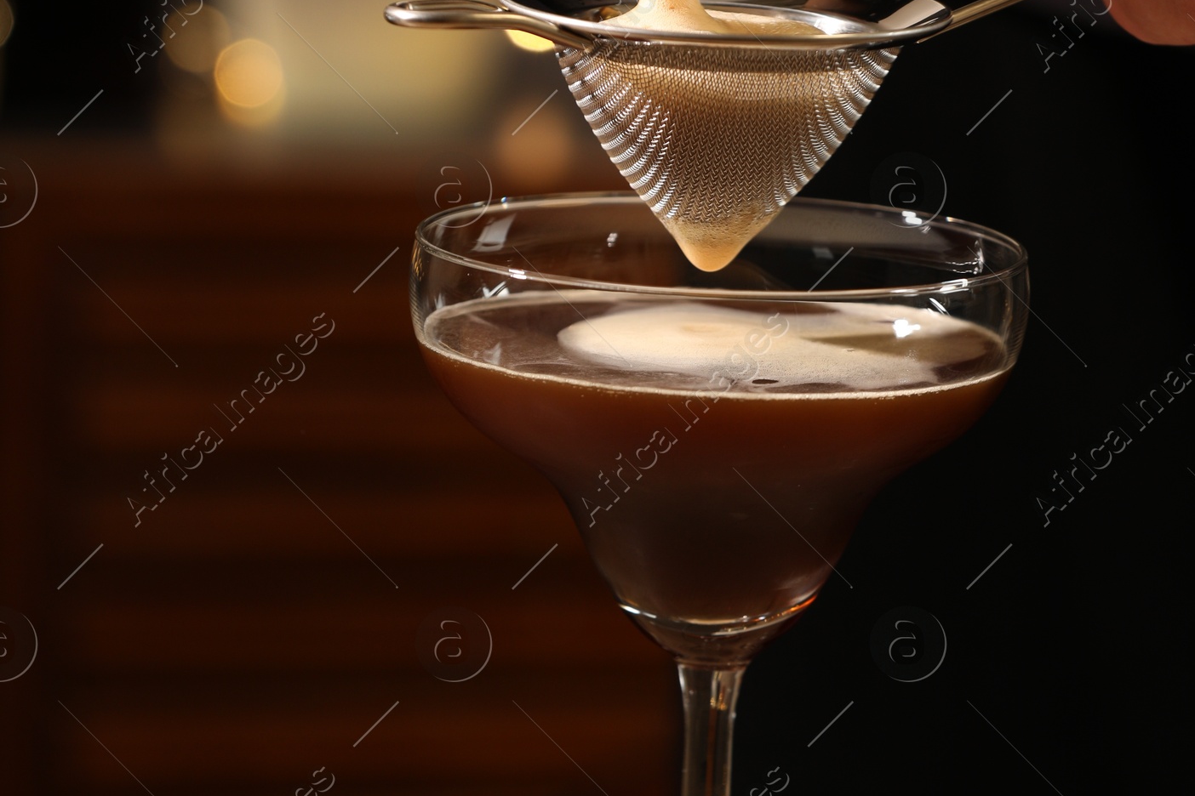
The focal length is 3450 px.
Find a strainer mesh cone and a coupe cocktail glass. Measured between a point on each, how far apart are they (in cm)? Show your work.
Strainer mesh cone: pixel (721, 126), depth ≈ 62.0 cm
Coupe cocktail glass: pixel (707, 572), depth ≈ 58.9 cm
Offset in the image plane ≈ 7.9 cm
Depth offset = 62.0 - 58.9 = 3.1 cm
Total distance = √(offset in the image plane² + depth offset²) = √(7.9² + 3.1²) = 8.5 cm
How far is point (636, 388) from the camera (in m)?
0.565
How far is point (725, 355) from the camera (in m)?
0.578
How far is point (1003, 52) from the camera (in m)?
0.824
